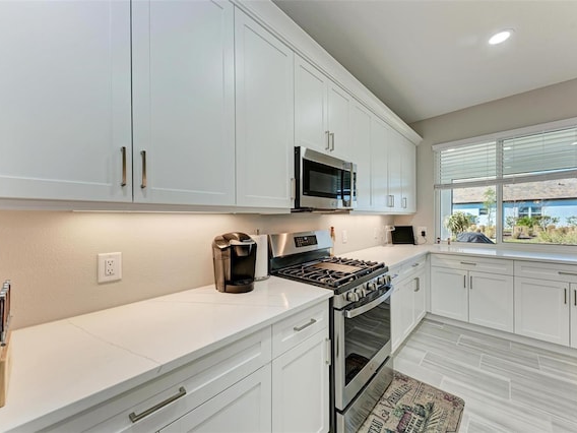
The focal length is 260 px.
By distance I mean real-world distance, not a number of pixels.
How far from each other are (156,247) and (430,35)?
253cm

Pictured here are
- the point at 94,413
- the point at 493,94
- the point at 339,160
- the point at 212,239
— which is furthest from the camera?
the point at 493,94

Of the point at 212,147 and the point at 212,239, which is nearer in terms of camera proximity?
the point at 212,147

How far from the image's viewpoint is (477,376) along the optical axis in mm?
2061

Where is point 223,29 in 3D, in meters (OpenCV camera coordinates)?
(-0.31, -0.92, 1.28)

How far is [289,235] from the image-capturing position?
6.44 feet

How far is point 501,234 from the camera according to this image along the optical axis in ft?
10.2

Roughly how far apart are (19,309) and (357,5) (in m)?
2.43

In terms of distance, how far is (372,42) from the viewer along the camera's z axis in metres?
2.11

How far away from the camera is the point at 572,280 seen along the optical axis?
2.23 metres

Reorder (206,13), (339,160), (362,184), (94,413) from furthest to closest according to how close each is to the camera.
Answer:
(362,184)
(339,160)
(206,13)
(94,413)

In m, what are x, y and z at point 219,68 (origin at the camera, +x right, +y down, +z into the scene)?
(-0.33, -0.72, 1.27)

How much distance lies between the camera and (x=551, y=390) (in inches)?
73.5

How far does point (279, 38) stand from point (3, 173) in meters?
1.46

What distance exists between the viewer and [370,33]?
200cm

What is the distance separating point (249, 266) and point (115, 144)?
2.76 feet

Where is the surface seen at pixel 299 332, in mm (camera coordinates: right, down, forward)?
(56, 564, 1239)

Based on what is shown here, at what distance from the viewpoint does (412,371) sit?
2152mm

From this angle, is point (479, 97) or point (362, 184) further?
point (479, 97)

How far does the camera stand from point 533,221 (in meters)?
2.89

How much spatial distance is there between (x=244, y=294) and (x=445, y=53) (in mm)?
2632

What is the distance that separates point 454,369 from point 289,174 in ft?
7.30

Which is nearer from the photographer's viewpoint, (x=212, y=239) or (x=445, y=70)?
(x=212, y=239)
